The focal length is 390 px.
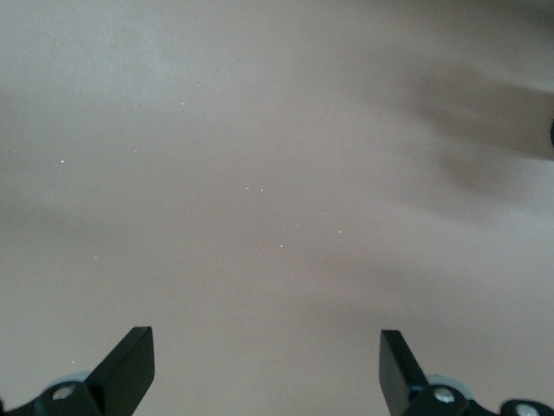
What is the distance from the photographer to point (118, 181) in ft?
1.860

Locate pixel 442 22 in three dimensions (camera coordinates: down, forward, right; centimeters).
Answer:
(-26.2, 52.6, 23.4)

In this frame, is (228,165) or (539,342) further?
(539,342)

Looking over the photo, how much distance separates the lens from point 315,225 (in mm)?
573

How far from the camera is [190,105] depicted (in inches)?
21.60

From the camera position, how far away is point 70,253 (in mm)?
585

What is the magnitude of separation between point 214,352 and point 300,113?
38.6 cm

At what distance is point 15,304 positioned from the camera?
0.598 m

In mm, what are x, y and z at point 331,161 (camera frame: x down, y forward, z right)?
(-68, 558, 80)

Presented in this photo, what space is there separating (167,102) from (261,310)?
335 millimetres

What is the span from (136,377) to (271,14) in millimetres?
510

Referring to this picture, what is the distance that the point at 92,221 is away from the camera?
57.6cm

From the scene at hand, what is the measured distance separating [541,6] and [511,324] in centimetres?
47.7

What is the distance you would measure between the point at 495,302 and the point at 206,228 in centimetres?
46.2

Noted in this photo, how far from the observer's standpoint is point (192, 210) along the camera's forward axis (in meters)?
0.572

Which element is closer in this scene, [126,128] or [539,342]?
[126,128]

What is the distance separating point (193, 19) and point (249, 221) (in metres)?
0.293

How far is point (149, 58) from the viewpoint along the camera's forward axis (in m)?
0.539

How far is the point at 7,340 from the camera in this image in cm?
60.8

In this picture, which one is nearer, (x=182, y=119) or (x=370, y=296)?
(x=182, y=119)

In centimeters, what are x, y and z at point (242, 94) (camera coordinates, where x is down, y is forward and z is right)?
(-16.0, 54.5, -4.9)
